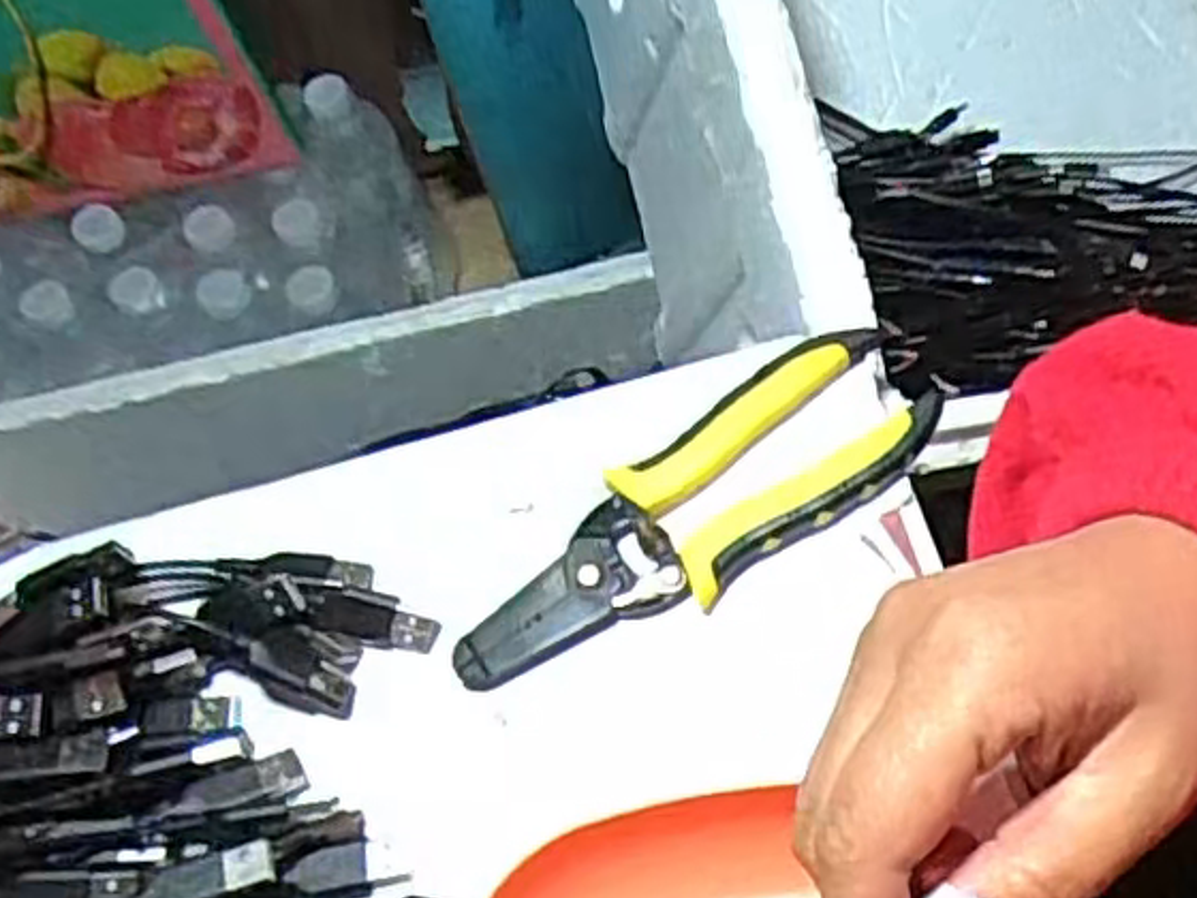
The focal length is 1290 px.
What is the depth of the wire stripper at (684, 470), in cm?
41.5
